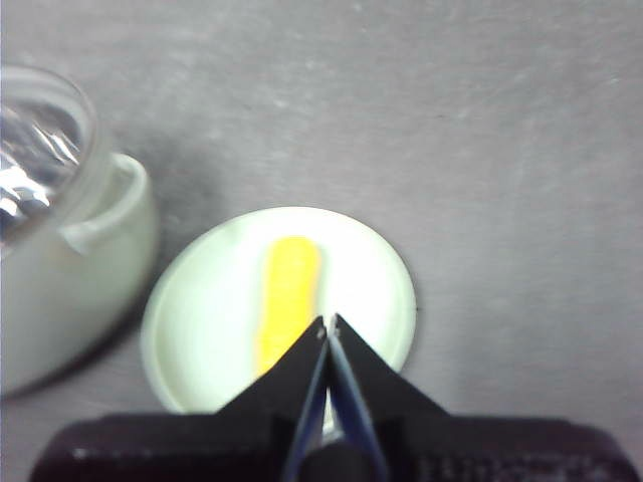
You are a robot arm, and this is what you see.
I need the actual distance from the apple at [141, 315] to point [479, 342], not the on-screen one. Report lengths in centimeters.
Not in frame
Camera distance of point [48, 407]? Report lengths in centimeters.
33.8
Locate the corn and estimate the distance from the camera (centimeters).
[286, 295], 33.6cm
Find a plate. Give the pixel, then the depth in centimeters.
[202, 321], 36.7cm
